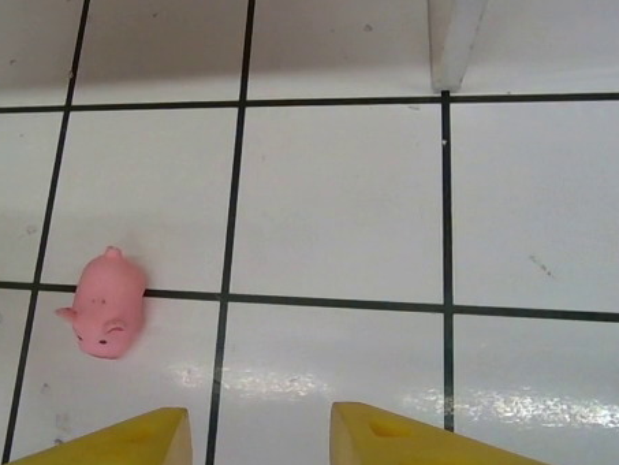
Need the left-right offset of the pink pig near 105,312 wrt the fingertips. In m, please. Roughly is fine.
Left: 0.06 meters
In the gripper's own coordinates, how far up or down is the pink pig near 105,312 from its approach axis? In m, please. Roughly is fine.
Down: 0.06 meters
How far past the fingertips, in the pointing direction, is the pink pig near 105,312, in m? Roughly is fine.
0.13 meters
